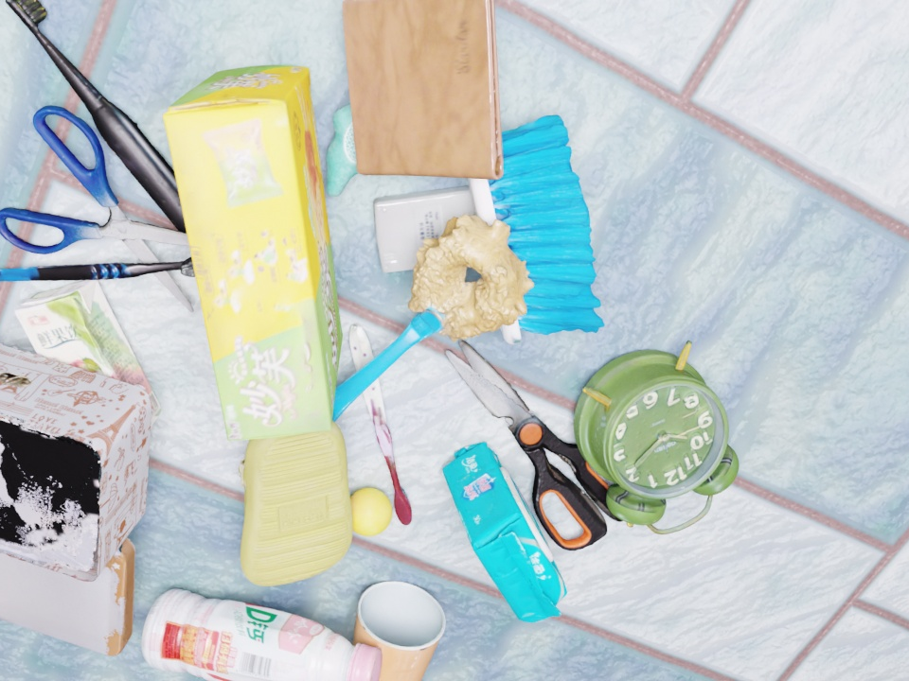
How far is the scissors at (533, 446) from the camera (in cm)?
72.6
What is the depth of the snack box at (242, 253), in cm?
56.8
